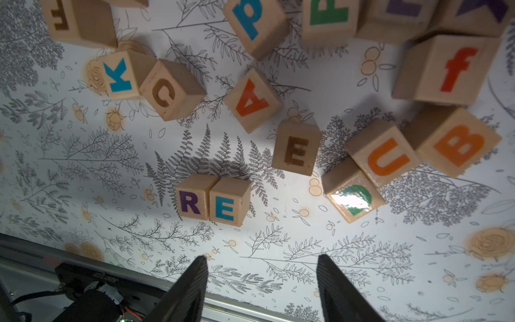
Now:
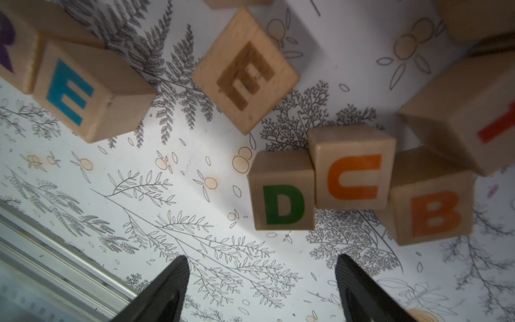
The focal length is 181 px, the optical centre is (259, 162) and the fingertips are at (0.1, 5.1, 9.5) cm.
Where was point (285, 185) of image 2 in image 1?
[350, 187]
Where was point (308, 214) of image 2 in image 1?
[376, 196]
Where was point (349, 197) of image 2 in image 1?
[392, 170]
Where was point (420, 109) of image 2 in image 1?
[402, 92]
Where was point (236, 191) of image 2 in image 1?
[322, 208]
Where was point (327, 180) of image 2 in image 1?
[371, 169]
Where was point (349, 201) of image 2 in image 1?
[394, 172]
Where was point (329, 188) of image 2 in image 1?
[376, 173]
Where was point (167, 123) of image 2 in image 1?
[263, 194]
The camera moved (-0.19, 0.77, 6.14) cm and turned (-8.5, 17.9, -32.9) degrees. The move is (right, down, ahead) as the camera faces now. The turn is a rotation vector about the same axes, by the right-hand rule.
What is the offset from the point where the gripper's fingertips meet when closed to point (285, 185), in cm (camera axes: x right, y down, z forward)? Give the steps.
Match in image 1: (350, 187)
Lens distortion: small, but non-square pixels can throw off triangulation
Depth ~ 8.0 cm
Right of the camera = (x - centre x) * depth / focal length = (285 - 259) * 8.0 / 181 = 1.1 cm
Down from the camera = (y - centre y) * depth / focal length = (185 - 162) * 8.0 / 181 = 1.0 cm
From the fingertips = (right, down, depth) - fingertips = (1.1, 1.0, 8.0) - (0.1, 5.1, 9.5) = (1.0, -4.1, -1.5) cm
Between the fingers? no
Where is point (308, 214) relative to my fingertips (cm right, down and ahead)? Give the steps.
Match in image 1: (376, 196)
Lens distortion: small
Without the rotation = (376, 196) rotated by (8.5, -17.9, 32.9) degrees = (284, 203)
Parallax in x = 284 - 308 = -24 px
Pixels from centre = 284 - 259 = 25 px
Depth = (focal length * move right - pixels from centre * move ahead) / parallax = (181 * (-0.19) - 25 * 6.14) / (-24) = (-34.39 - 153.5) / (-24) = -187.89 / (-24) = 7.8 cm
Right of the camera ~ 2.1 cm
Down from the camera ~ 2.1 cm
From the fingertips = (right, down, depth) - fingertips = (2.1, 2.1, 7.8) - (0.1, 5.1, 9.5) = (2.0, -3.0, -1.7) cm
Between the fingers? no
